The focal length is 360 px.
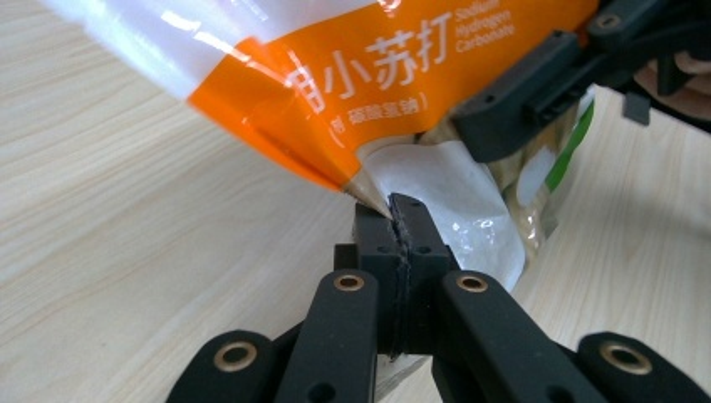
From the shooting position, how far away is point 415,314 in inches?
3.15

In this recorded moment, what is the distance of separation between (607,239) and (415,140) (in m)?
0.180

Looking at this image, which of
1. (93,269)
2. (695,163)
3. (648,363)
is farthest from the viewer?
(695,163)

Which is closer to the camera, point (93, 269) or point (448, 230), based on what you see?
point (448, 230)

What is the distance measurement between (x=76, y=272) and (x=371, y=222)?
137mm

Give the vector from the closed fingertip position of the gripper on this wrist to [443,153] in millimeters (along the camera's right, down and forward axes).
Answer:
(16, -20, -6)

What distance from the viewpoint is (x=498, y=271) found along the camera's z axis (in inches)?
5.23

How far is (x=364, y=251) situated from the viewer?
81 millimetres

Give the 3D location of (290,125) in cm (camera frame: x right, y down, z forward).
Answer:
(-1.3, -1.6, 7.6)

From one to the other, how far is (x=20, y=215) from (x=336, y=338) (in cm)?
18.3

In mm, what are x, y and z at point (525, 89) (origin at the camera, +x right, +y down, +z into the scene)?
(46, -29, 96)

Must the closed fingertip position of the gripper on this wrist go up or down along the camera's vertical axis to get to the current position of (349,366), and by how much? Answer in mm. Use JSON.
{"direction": "down", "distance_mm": 17}

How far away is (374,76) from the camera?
10.1 centimetres

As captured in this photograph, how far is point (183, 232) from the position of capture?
0.172 metres

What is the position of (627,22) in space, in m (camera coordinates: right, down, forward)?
(0.080, -0.052, 0.105)

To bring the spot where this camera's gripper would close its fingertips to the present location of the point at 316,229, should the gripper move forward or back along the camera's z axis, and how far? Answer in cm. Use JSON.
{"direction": "forward", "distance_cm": 7.3}

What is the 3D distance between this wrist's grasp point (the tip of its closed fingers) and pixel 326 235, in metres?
0.076

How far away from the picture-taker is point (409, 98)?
0.346 feet

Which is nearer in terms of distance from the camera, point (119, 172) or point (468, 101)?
point (468, 101)

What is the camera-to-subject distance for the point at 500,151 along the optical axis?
116 mm

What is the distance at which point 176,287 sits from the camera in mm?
155

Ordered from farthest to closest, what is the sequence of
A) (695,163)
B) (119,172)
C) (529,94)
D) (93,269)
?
1. (695,163)
2. (119,172)
3. (93,269)
4. (529,94)

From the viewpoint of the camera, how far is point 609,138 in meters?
0.282

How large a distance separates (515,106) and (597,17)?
4.9 centimetres

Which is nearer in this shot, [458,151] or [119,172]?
[458,151]

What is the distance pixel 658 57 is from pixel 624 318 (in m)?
0.133

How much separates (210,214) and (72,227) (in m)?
0.059
